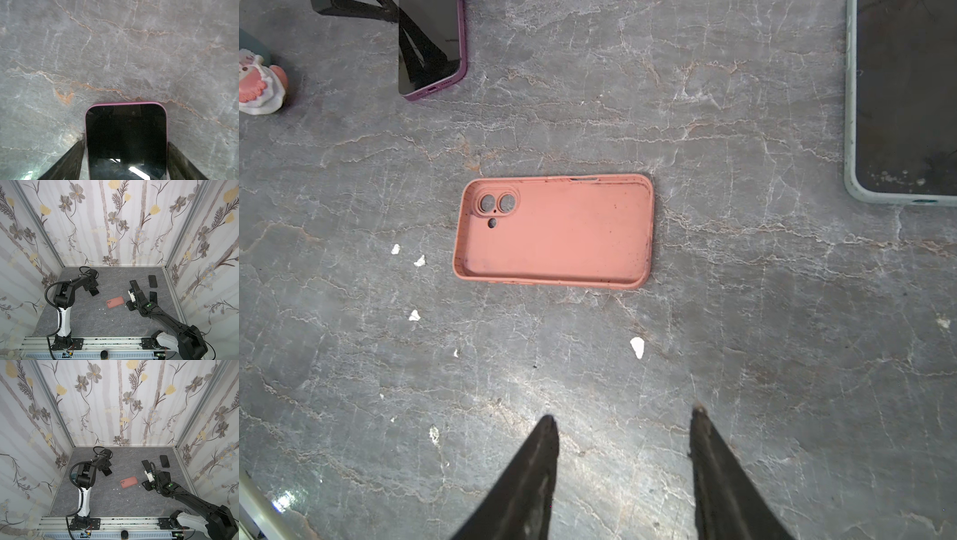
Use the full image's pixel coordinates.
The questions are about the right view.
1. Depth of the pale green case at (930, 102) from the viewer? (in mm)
159mm
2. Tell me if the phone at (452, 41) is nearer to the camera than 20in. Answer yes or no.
Yes
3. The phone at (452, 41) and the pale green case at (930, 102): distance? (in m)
0.372m
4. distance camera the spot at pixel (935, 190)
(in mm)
151mm
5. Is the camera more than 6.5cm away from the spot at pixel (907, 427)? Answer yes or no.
Yes
